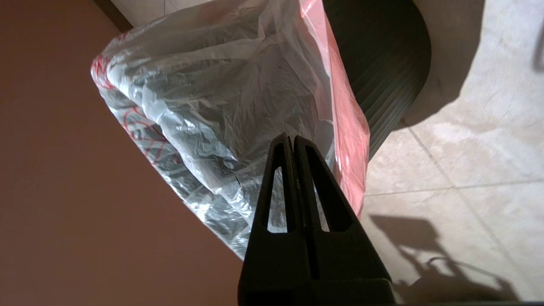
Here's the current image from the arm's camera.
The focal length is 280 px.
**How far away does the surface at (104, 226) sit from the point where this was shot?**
76.5 centimetres

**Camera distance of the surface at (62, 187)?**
74.0 centimetres

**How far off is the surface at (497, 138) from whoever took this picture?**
32.1 centimetres

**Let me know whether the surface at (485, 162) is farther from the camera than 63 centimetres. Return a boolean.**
False

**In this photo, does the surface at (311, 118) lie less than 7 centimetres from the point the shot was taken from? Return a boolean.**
False

